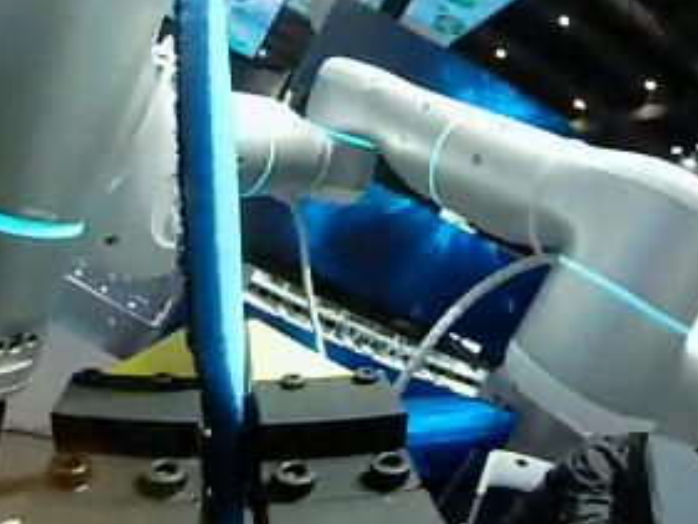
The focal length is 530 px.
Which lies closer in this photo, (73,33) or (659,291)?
(73,33)

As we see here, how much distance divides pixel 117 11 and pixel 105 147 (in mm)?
46

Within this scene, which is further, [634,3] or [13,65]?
[634,3]

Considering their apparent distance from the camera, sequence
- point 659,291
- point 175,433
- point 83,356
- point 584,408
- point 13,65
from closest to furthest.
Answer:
point 175,433 → point 13,65 → point 659,291 → point 584,408 → point 83,356

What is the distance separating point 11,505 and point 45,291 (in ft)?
1.434

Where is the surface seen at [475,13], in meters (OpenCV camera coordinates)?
(1.514, -2.667, 5.313)

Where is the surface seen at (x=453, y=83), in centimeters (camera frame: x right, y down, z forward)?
(50.4, -80.2, 231.6)

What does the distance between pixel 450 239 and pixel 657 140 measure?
5.482 metres

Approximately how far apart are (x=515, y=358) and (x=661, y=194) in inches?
5.82

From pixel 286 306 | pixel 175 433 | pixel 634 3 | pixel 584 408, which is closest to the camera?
pixel 175 433

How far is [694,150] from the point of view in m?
6.194

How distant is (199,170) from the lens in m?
0.077

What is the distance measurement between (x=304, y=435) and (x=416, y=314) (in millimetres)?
2514

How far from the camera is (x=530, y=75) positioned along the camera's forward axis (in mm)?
6064

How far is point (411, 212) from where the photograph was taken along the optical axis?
2.459 m

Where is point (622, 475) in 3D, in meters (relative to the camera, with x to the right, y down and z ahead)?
(0.733, 0.603, 1.182)

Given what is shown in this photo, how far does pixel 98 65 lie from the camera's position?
0.134 meters

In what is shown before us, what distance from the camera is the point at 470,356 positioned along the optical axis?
2711 mm

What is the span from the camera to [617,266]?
1.015ft

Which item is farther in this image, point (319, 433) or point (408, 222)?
point (408, 222)

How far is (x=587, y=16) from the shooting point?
196.68 inches

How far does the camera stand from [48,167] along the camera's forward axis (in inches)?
5.49

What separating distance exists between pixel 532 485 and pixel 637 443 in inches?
20.85
